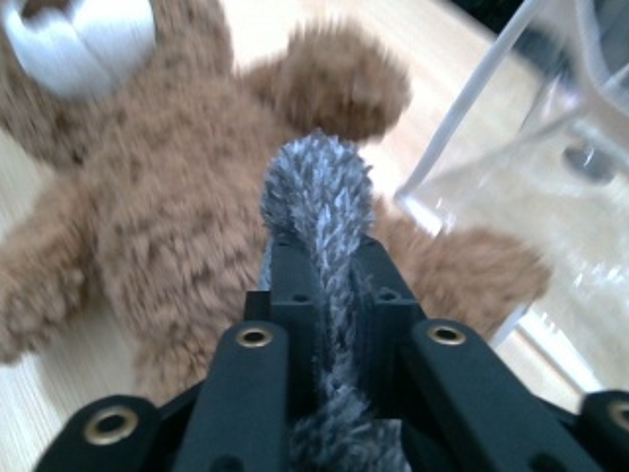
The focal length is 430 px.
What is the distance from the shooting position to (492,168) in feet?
1.289

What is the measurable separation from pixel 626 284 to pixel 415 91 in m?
0.248

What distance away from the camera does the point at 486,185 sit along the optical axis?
14.84 inches

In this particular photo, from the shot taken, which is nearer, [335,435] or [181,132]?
[335,435]

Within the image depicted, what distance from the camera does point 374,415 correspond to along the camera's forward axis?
0.081 m

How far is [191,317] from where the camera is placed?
160mm

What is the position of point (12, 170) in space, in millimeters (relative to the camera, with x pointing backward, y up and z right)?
(-282, 46, -210)

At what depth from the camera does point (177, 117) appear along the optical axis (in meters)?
0.196

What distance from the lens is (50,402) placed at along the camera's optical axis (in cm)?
21.0

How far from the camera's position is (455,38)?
51.7 centimetres

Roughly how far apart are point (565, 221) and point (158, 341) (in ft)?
1.137

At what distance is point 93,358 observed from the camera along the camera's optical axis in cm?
22.7

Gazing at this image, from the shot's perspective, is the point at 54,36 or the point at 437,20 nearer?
the point at 54,36

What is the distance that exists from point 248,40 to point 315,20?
93mm

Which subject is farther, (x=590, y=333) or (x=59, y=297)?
(x=590, y=333)

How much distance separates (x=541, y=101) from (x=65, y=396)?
1.676 ft

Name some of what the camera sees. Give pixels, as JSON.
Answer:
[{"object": "clear plastic bag", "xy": [598, 197]}]

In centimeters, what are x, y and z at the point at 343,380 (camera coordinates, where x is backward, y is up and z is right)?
(-8.2, -2.8, 0.5)
